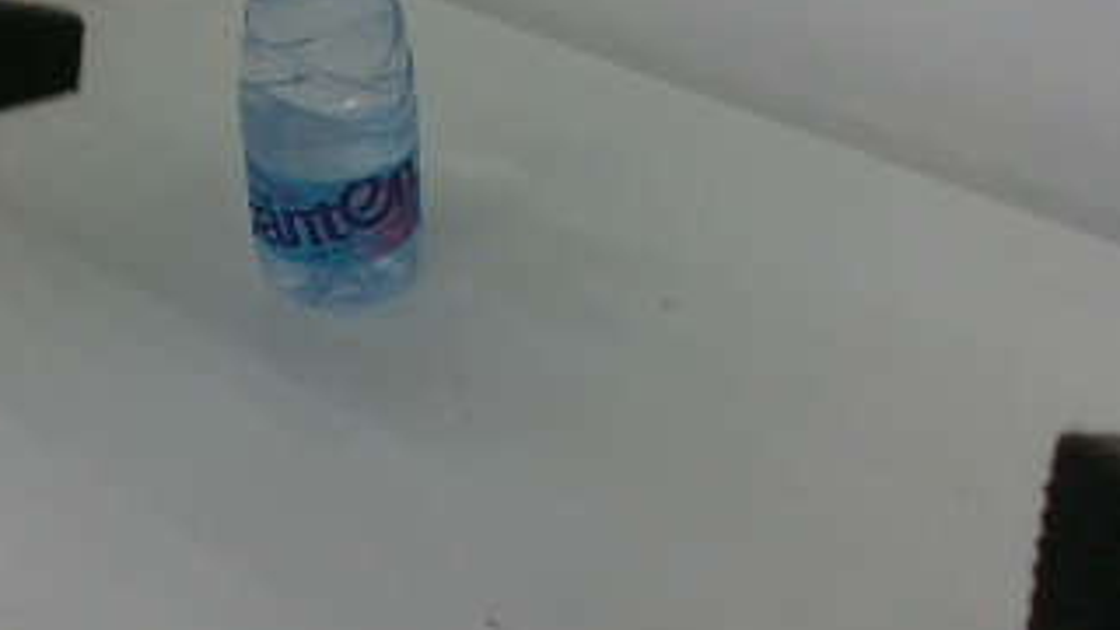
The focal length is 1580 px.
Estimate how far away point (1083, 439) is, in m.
0.120
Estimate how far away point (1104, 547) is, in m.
0.112
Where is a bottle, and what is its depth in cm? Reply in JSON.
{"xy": [330, 89], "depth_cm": 54.3}
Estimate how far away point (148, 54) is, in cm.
74.8
